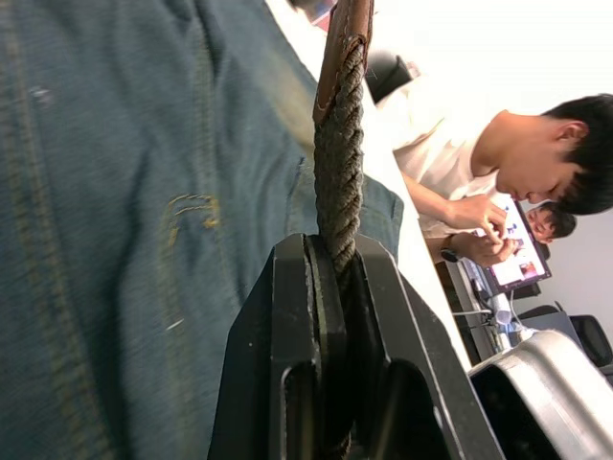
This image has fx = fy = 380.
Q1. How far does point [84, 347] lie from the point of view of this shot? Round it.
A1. 12cm

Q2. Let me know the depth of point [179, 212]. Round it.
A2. 17cm

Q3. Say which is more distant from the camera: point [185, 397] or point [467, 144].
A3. point [467, 144]

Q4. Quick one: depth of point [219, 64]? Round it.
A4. 23cm

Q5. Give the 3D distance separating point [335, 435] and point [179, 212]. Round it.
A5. 13cm

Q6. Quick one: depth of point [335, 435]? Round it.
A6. 6cm

